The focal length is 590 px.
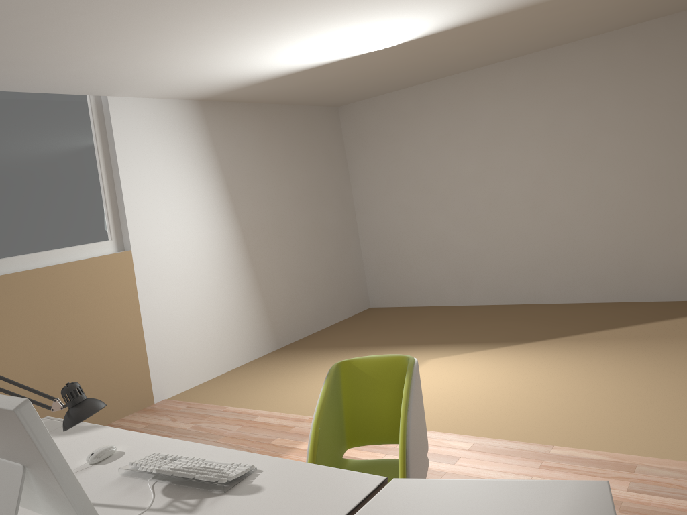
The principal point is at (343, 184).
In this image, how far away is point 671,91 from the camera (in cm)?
544

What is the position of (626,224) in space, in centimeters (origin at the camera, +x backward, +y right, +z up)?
(-575, 276, -39)

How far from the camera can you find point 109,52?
382 centimetres

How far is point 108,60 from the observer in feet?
13.1

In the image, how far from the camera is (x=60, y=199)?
4.67 metres

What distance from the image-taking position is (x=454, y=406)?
3854 mm

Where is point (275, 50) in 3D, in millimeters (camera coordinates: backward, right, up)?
(-4425, -510, 1004)

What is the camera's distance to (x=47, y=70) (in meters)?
4.00

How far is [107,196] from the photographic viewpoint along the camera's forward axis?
4974 millimetres

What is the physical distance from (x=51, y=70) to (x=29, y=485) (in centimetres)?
319

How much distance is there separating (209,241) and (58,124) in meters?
1.71

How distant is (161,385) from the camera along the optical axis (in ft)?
16.5

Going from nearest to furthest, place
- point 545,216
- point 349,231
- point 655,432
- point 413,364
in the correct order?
point 413,364
point 655,432
point 545,216
point 349,231

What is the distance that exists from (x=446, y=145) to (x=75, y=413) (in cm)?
550

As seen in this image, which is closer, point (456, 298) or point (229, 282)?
point (229, 282)

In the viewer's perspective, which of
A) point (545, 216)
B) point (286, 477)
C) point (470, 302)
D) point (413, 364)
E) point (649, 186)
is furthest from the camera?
point (470, 302)

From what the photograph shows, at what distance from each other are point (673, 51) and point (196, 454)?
5348 millimetres

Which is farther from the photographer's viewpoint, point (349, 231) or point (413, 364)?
point (349, 231)

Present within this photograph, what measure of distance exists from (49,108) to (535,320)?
4696mm

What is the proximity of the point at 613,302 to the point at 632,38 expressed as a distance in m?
2.57

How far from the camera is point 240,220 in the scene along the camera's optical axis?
6.01 m

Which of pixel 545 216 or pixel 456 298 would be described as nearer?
pixel 545 216

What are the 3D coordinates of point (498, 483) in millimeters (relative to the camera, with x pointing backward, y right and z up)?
(-1475, 386, -747)
